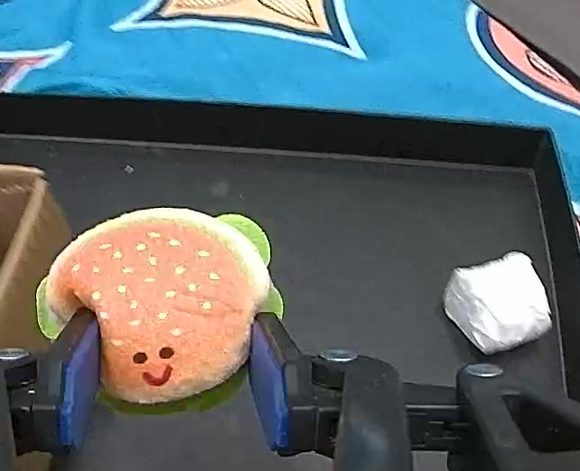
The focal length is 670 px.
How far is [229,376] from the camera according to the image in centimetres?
13.6

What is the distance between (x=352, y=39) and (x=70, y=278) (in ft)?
1.287

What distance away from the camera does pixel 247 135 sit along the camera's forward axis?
0.392 metres

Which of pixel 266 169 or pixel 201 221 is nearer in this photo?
pixel 201 221

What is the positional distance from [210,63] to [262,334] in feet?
1.215

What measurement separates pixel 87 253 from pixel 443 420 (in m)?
0.081

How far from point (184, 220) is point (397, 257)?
0.741 ft

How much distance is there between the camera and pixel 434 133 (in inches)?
15.01

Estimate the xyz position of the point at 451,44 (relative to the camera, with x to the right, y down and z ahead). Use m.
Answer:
(0.124, -0.138, 0.481)

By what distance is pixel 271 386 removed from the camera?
0.107 meters

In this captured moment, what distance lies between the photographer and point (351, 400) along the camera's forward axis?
3.47 inches

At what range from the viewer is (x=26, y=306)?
227 mm

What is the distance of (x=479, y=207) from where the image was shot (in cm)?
37.6

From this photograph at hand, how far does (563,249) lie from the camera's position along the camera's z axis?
1.111ft

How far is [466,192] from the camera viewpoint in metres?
0.383

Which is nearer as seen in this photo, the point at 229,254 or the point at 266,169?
the point at 229,254

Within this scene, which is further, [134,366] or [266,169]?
[266,169]

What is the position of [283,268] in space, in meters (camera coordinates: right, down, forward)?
(-0.003, 0.017, 0.348)

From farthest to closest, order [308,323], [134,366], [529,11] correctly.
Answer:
[529,11], [308,323], [134,366]

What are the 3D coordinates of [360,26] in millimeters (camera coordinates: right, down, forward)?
(56, -156, 494)

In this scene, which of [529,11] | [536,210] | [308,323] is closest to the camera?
[308,323]

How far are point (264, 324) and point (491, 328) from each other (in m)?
0.204

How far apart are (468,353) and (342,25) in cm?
28.1
